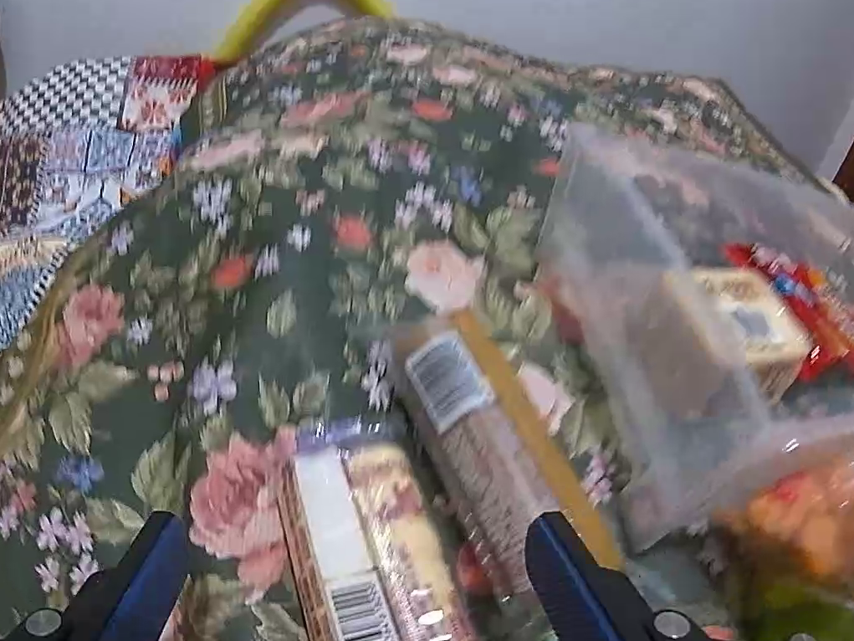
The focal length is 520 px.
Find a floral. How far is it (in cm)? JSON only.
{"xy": [439, 273], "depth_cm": 23.6}
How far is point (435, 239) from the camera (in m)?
0.246
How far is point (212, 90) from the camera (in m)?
0.537
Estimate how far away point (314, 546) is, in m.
0.144
